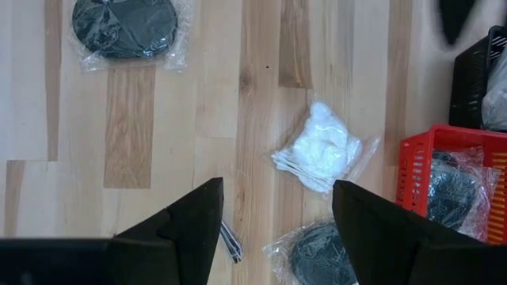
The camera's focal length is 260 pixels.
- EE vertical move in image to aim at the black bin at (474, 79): Up
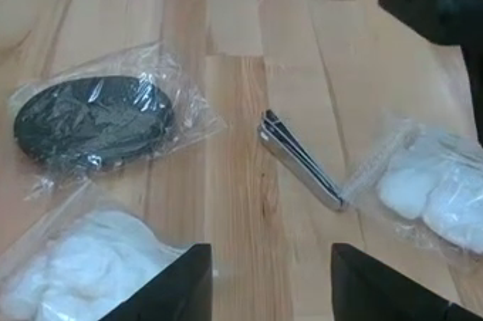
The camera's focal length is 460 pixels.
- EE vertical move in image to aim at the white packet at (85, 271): Down
